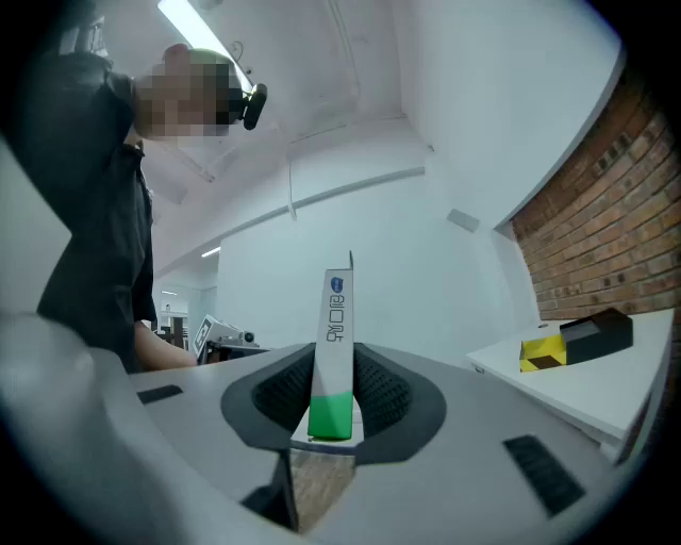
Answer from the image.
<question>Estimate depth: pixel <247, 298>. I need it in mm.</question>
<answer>~1399 mm</answer>
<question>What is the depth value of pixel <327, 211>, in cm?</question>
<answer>~139.1 cm</answer>
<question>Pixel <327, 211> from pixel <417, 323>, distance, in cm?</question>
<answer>~115.3 cm</answer>
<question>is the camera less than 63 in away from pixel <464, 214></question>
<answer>yes</answer>
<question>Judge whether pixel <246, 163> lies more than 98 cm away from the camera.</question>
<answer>yes</answer>
